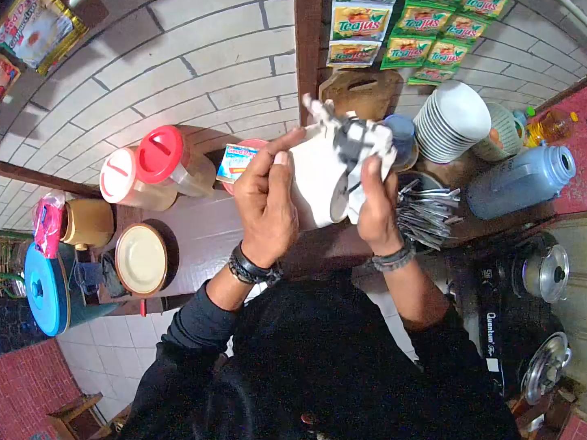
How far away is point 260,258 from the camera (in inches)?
10.80

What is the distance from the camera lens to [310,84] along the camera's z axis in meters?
0.412

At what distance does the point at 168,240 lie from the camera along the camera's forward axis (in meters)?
0.626

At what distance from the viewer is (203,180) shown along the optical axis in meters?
0.671

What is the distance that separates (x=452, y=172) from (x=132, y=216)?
0.998 metres

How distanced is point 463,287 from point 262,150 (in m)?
0.820

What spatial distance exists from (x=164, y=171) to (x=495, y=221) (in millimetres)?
905

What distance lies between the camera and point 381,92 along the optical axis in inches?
18.03

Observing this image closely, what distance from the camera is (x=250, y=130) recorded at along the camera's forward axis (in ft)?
1.971

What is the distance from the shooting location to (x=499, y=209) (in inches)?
21.79

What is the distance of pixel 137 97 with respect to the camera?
0.360m

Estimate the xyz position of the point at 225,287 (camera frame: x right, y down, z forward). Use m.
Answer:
(-0.085, 0.082, 0.294)

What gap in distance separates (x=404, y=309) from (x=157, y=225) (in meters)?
0.632

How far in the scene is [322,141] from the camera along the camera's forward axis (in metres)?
0.277

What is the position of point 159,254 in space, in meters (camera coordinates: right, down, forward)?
(-0.368, 0.087, 0.609)

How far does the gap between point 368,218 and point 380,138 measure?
92mm

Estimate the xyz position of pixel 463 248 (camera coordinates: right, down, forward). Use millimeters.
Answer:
(549, 87, 670)
